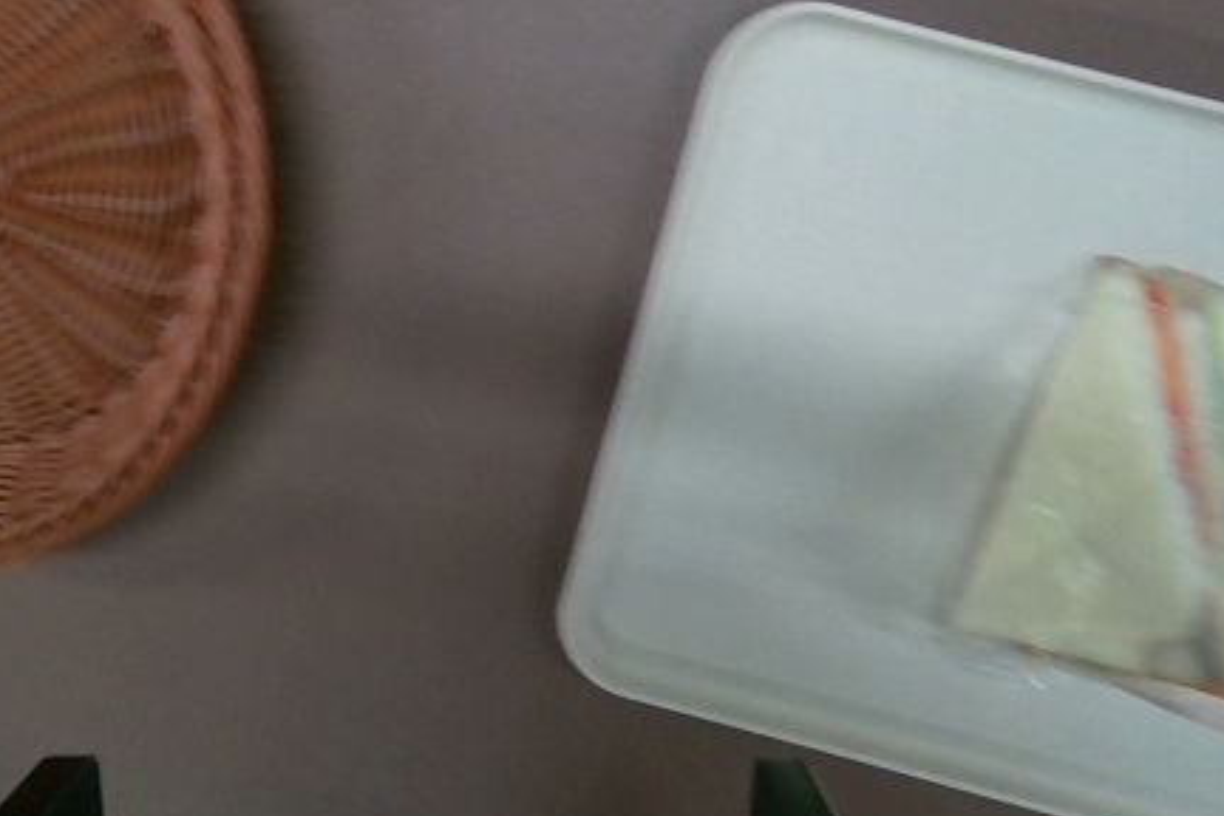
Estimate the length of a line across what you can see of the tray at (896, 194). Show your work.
Actual size ≈ 27.0 cm
Edges: (978, 790), (1171, 91)
Apparent size = √((1171 - 978)² + (790 - 91)²) = 725 px
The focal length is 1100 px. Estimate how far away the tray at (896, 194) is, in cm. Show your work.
Depth = focal length · actual size / apparent size = 1100 · 27.0 / 725 = 41.0 cm
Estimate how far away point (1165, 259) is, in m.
0.379
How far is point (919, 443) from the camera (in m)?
0.405
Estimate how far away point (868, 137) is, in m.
0.379
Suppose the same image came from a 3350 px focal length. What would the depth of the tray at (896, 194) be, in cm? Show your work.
Depth = focal length · actual size / apparent size = 3350 · 27.0 / 725 = 124.8 cm
